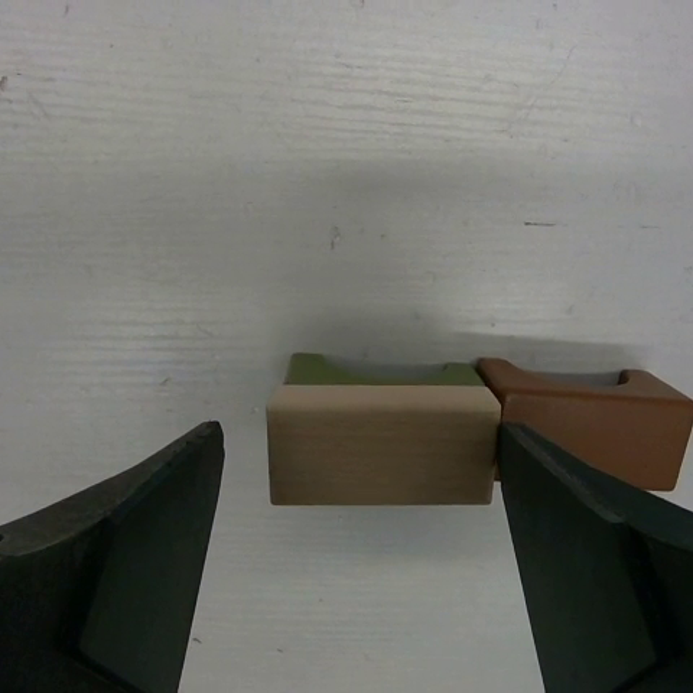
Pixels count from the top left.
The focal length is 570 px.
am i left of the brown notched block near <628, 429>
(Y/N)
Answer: Y
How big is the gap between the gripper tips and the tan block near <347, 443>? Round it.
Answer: approx. 1 centimetre
